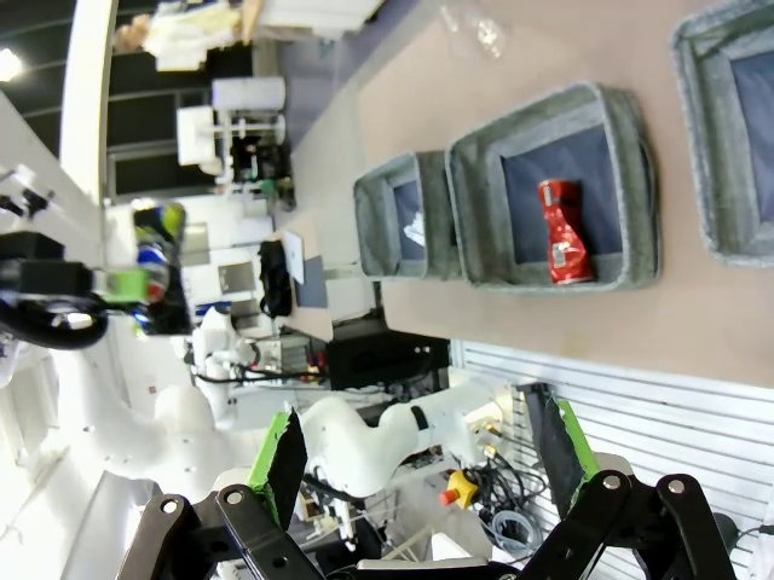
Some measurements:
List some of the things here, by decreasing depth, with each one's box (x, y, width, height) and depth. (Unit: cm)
1. black backpack: [259, 240, 34, 79]; 243.8 cm
2. gray fabric basket: [354, 151, 107, 128]; 90.0 cm
3. white crumpled item: [403, 213, 23, 35]; 83.5 cm
4. crumpled clear plastic: [440, 0, 67, 59]; 62.6 cm
5. crushed red can: [538, 180, 57, 105]; 48.8 cm
6. gray fabric basket: [446, 83, 213, 211]; 46.7 cm
7. gray fabric basket: [672, 0, 102, 267]; 28.2 cm

